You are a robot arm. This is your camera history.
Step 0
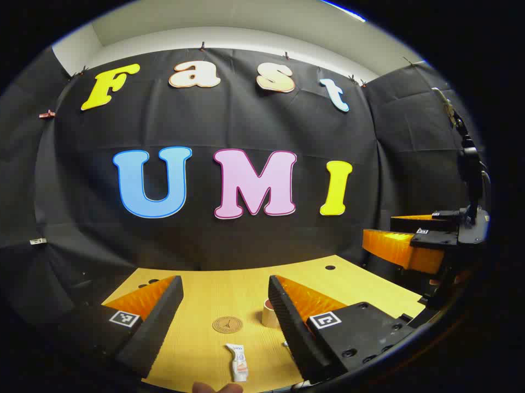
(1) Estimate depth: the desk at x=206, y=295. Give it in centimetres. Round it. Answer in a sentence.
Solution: Looking through the camera, the desk at x=206, y=295 is about 53 centimeters away.
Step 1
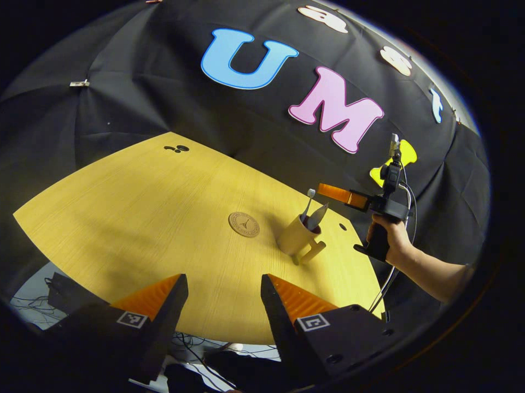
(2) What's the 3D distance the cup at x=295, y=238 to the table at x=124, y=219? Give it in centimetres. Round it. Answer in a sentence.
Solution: distance from the cup at x=295, y=238 to the table at x=124, y=219 is roughly 39 centimeters
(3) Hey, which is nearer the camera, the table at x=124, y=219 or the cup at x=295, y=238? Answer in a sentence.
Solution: The table at x=124, y=219 and the cup at x=295, y=238 differ in depth, and the closer of them is the table.
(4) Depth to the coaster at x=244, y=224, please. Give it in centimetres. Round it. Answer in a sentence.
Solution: The coaster at x=244, y=224 lies at roughly 44 centimeters from the camera.
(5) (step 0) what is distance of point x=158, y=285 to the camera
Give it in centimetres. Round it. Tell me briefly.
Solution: The range from the camera to point x=158, y=285 is 10 centimeters.
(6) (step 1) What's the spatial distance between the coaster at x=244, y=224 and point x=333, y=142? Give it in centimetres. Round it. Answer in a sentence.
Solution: The direct distance between the coaster at x=244, y=224 and point x=333, y=142 works out to 55 centimeters.
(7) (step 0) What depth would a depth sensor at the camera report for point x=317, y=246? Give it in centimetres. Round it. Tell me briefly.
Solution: The camera's distance to point x=317, y=246 comes out to 85 centimeters.
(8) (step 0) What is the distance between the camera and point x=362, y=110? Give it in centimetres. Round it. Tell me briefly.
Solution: The distance between the lens and point x=362, y=110 is 87 centimeters.
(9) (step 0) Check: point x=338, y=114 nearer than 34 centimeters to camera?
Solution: no
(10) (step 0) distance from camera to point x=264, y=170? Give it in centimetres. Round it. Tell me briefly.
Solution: The image puts point x=264, y=170 at a depth of 74 centimeters.
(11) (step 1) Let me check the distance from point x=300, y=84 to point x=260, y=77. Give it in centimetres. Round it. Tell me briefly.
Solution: Between point x=300, y=84 and point x=260, y=77, the distance is 16 centimeters.
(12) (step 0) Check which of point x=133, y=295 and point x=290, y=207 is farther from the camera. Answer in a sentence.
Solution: Comparing point x=133, y=295 with point x=290, y=207, the object at greater depth is point x=290, y=207.
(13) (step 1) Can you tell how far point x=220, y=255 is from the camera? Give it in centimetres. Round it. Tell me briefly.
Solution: Measured from the camera, point x=220, y=255 is 32 centimeters away.
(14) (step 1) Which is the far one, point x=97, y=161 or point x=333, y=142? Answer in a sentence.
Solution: Of point x=97, y=161 and point x=333, y=142, the one sitting further away is point x=333, y=142.
